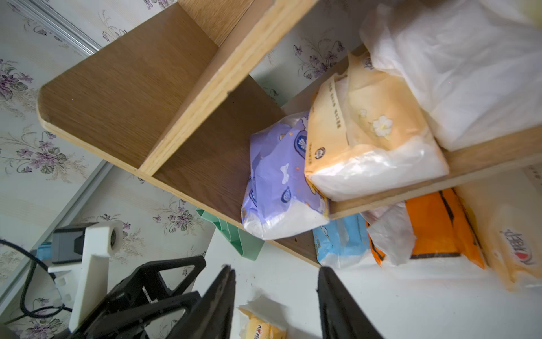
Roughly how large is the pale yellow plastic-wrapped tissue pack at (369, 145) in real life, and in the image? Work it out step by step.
True size ≈ 10.7 cm
Edge pixels: (349, 66), (382, 191)
Apparent size = √((382 − 349)² + (191 − 66)²) = 129 px
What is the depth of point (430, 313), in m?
0.226
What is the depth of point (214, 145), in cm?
23.8
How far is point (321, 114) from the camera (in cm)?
18.7
